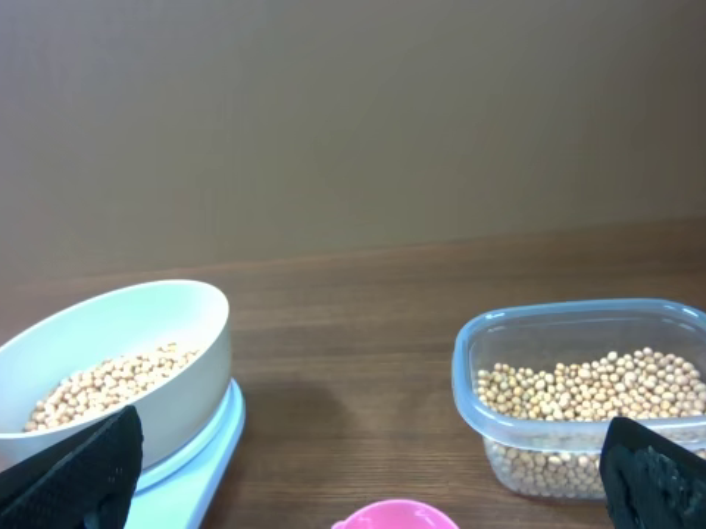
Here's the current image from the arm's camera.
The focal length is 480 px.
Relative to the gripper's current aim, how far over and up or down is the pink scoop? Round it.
right: 1 cm and down: 15 cm
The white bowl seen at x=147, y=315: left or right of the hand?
left
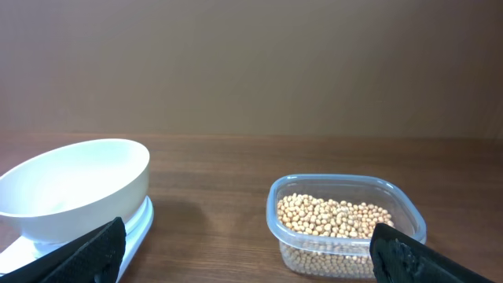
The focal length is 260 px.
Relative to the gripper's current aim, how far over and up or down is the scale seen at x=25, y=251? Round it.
left: 27 cm and down: 17 cm
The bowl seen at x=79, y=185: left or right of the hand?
left
